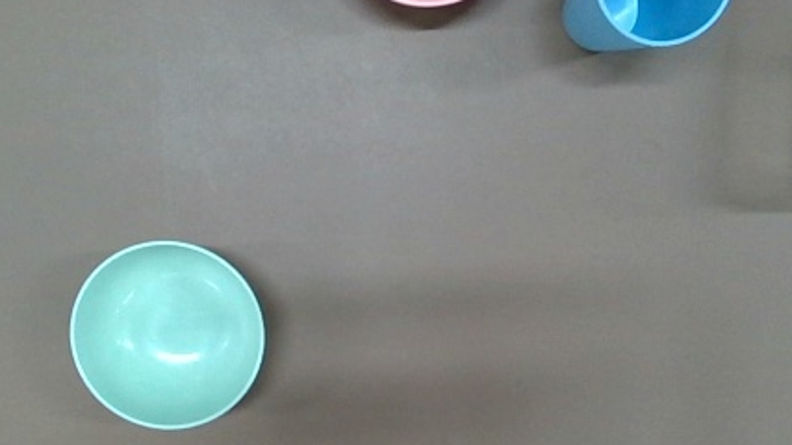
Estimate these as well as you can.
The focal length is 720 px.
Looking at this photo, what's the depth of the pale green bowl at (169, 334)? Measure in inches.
21.6 inches
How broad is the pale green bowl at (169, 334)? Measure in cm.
13.9 centimetres
